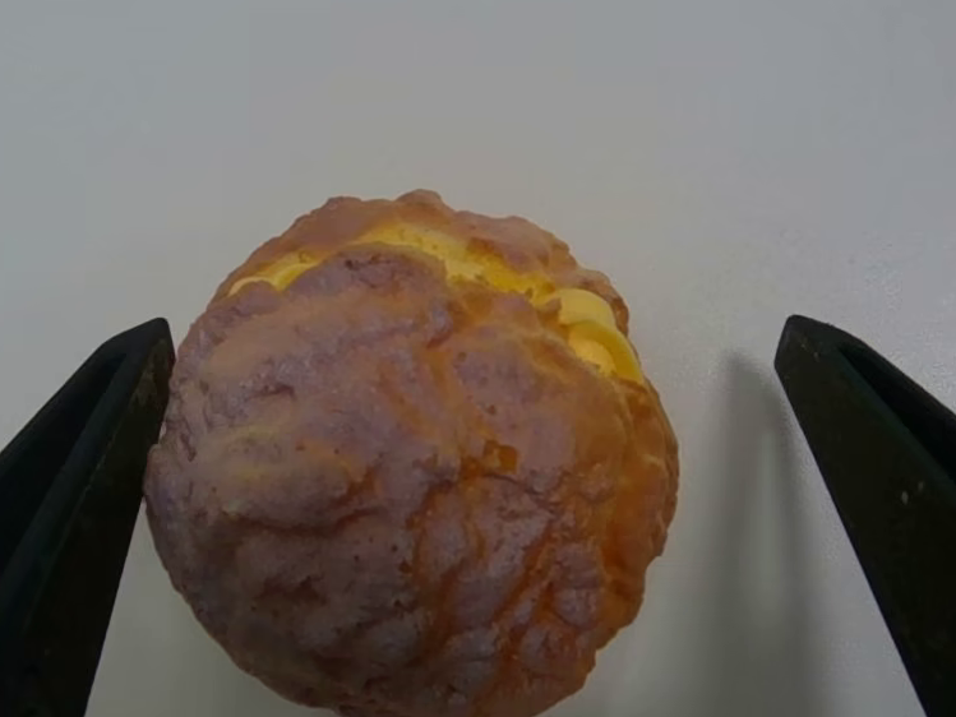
Question: How much is the width of the bun at (412, 463) in centimetres? Leave out the unit.
Answer: 6.2

